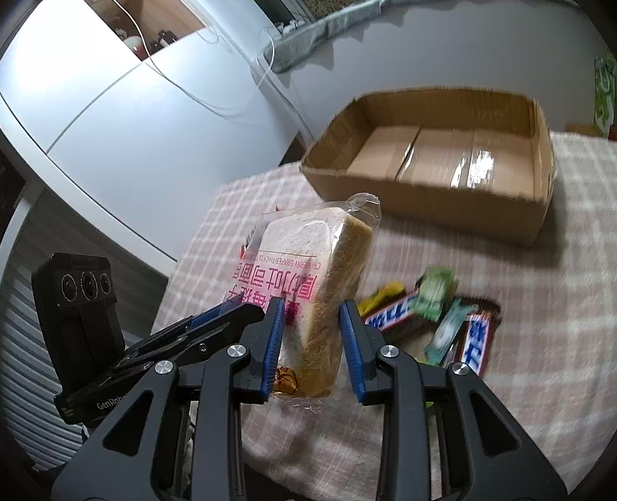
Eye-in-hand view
Q: Quick one: depth of pixel (131, 121)? No need to be exact.
A: Looks like 35 centimetres.
Q: Can you tell how far pixel (499, 271) is from the camera? No need to be exact.
A: 15 centimetres or so.
Q: Checking: how far is pixel (481, 199) from my camera right now? No need to be exact.
A: 13 centimetres or so.
Q: Depth of pixel (267, 243) from the viewer? No need to be exact.
A: Close to 15 centimetres.
Q: How much distance lies between pixel (227, 382) and pixel (498, 152), point to point? No need to be exact.
A: Close to 31 centimetres.
Q: Estimate the camera's range to pixel (498, 152). No need to be exact.
A: It's 19 centimetres away.
